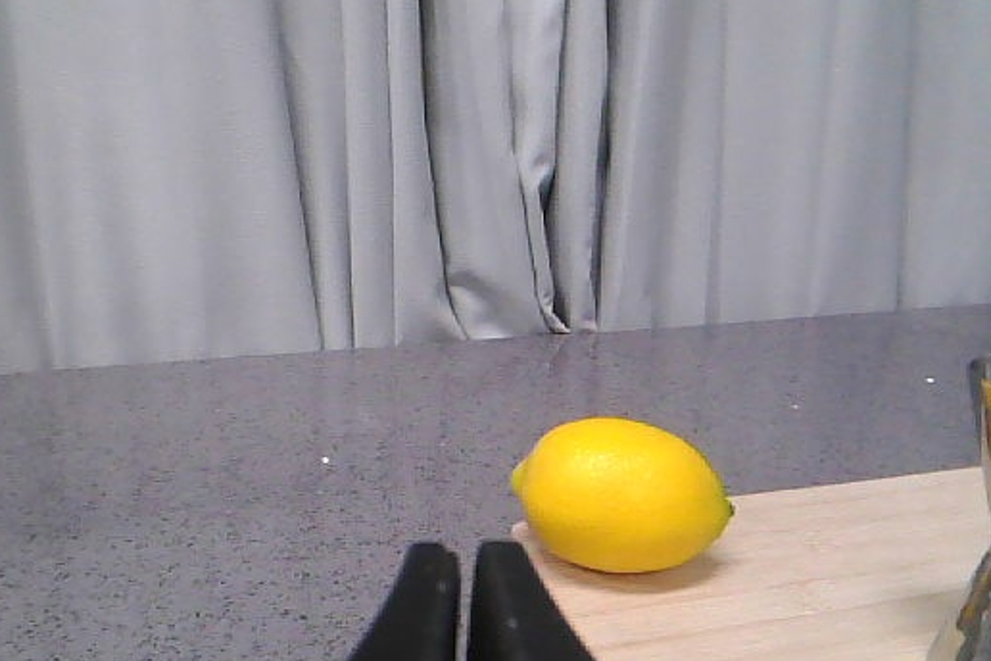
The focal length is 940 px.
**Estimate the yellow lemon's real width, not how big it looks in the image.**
8.5 cm

